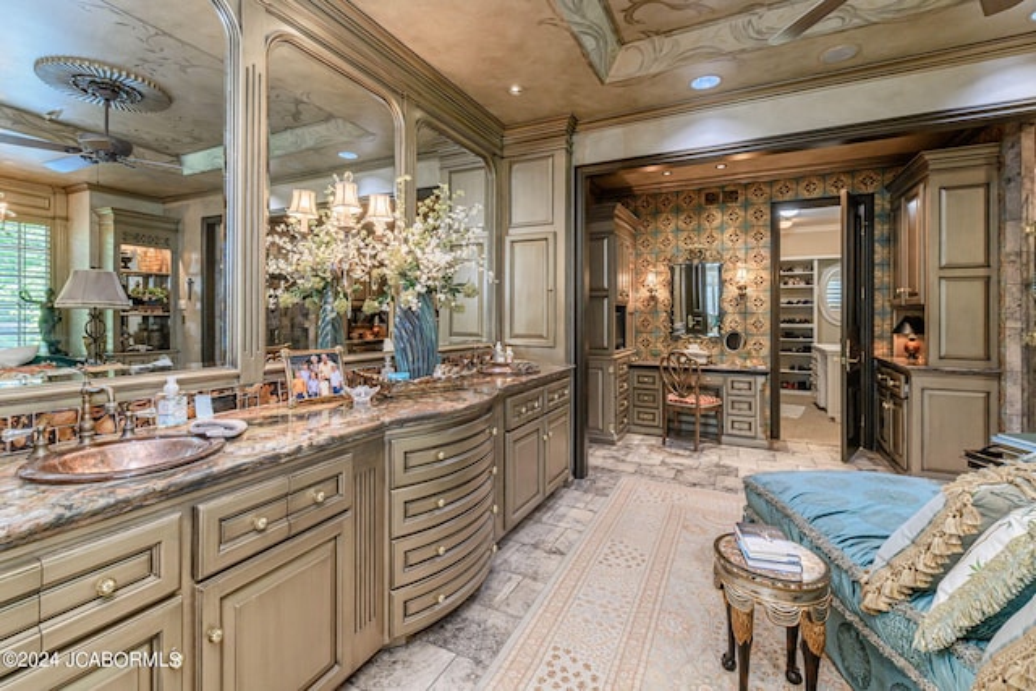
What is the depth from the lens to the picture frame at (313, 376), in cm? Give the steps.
Edge pixels: (285, 376), (345, 376)
Real span across the line of sight ~ 28.8 cm
Span in pixels = 345 - 285 = 60 px
Focal length ~ 460 px
Distance = focal length * real span / span in pixels = 460 * 28.8 / 60 = 220.8 cm
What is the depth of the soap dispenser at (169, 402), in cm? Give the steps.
Edge pixels: (171, 376), (171, 427)
Real span across the line of sight ~ 18.5 cm
Span in pixels = 427 - 376 = 51 px
Distance = focal length * real span / span in pixels = 460 * 18.5 / 51 = 166.9 cm
